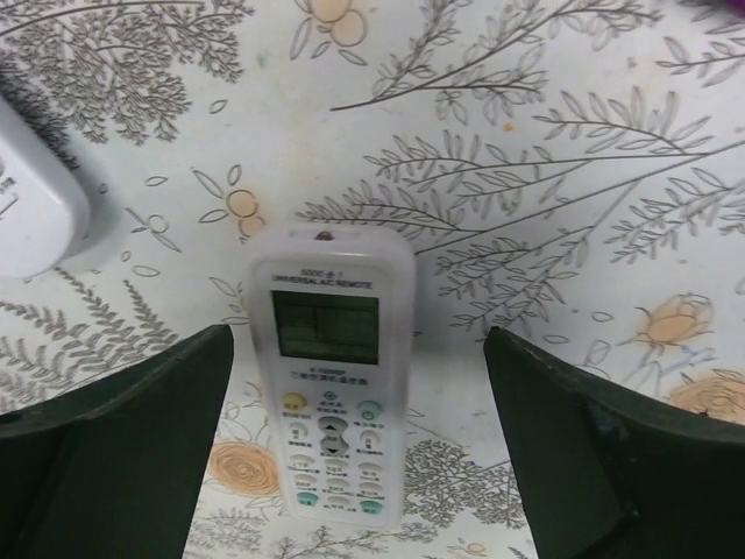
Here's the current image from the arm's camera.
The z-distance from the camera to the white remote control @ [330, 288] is 0.13 meters.
